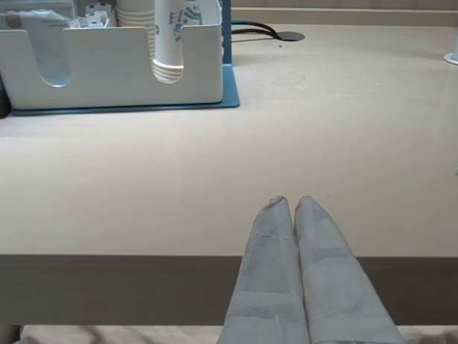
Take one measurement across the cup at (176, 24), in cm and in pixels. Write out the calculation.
Real span ≈ 5.5 cm
Edges: (154, 24), (199, 24)
Apparent span = 199 − 154 = 45 px
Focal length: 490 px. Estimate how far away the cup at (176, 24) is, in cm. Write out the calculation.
Depth = focal length × real span ÷ apparent span = 490 × 5.5 ÷ 45 = 59.9 cm
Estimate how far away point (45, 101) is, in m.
0.622
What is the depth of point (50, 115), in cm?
62.6
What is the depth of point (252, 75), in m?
0.737
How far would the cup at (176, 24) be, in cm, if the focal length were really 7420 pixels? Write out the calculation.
Depth = focal length × real span ÷ apparent span = 7420 × 5.5 ÷ 45 = 906.9 cm
